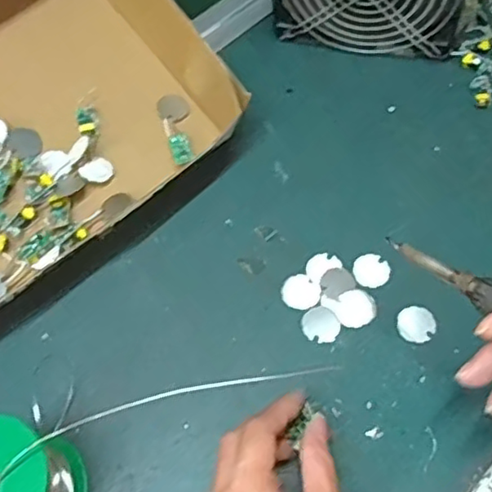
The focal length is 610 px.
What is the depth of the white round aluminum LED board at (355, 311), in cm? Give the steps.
Edge pixels: (335, 309), (376, 309)
Physical size ≈ 2.8 cm
Size in pixels = 376 - 335 = 41 px
Distance = focal length × physical size / size in pixels = 610 × 2.8 / 41 = 41.7 cm
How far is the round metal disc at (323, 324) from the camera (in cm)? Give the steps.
Edge pixels: (300, 324), (341, 324)
Physical size ≈ 2.7 cm
Size in pixels = 341 - 300 = 41 px
Distance = focal length × physical size / size in pixels = 610 × 2.7 / 41 = 40.2 cm
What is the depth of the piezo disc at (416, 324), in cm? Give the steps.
Edge pixels: (396, 324), (436, 324)
Physical size ≈ 2.8 cm
Size in pixels = 436 - 396 = 40 px
Distance = focal length × physical size / size in pixels = 610 × 2.8 / 40 = 42.7 cm
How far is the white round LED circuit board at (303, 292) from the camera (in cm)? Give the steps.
Edge pixels: (280, 292), (321, 292)
Physical size ≈ 2.8 cm
Size in pixels = 321 - 280 = 41 px
Distance = focal length × physical size / size in pixels = 610 × 2.8 / 41 = 41.7 cm
